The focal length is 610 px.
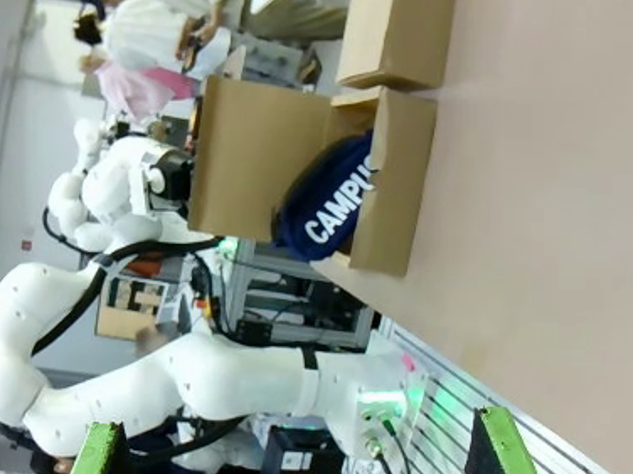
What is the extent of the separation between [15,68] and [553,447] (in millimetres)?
6450

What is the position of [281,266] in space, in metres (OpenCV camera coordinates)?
(-0.138, 0.118, 2.480)

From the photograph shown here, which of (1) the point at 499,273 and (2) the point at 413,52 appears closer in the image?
(1) the point at 499,273

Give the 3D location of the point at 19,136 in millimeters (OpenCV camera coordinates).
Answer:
(-3062, -1081, 5852)

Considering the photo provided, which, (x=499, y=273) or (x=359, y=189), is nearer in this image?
(x=499, y=273)

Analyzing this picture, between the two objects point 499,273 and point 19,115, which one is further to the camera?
point 19,115

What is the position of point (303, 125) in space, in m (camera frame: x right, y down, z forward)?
(-0.018, -0.175, 0.953)

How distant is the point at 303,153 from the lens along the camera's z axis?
0.959 m

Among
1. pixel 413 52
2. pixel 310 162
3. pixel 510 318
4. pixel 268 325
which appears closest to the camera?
pixel 510 318

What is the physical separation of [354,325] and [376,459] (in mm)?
1684

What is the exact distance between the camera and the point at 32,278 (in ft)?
3.345

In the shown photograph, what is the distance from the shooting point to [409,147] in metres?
0.798

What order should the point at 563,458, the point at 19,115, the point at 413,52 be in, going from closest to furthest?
the point at 563,458 < the point at 413,52 < the point at 19,115

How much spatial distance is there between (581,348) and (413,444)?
0.544m

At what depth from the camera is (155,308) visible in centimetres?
325.1

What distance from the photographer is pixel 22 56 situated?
5.799 m

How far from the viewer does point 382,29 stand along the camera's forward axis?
2.590ft

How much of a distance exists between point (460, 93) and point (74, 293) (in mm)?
747

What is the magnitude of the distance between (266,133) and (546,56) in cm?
46.4

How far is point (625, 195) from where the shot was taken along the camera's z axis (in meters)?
0.476

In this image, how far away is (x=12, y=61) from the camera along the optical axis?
559.7 cm

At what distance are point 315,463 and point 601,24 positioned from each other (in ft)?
6.787

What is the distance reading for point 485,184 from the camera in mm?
681
